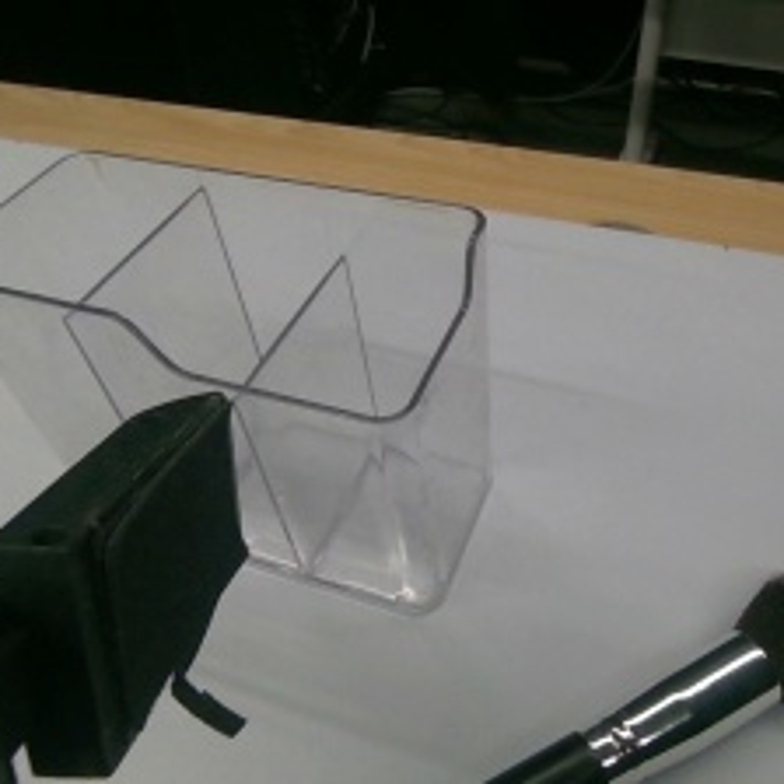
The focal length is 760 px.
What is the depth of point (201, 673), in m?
0.22
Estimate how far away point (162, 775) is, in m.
0.20
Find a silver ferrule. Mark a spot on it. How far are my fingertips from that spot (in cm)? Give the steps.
Where the fingertips would meet: pixel (524, 464), depth ≈ 11.2 cm
Silver ferrule: pixel (705, 701), depth ≈ 18.7 cm
Ahead = object depth - fingertip depth = 18.7 - 11.2 = 7.5 cm
Right of the fingertips ≈ 5.1 cm
Down from the fingertips ≈ 6.3 cm
Distance = √(ahead² + right² + down²) = √(7.5² + 5.1² + 6.3²) = 11.0 cm
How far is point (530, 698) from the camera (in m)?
0.21
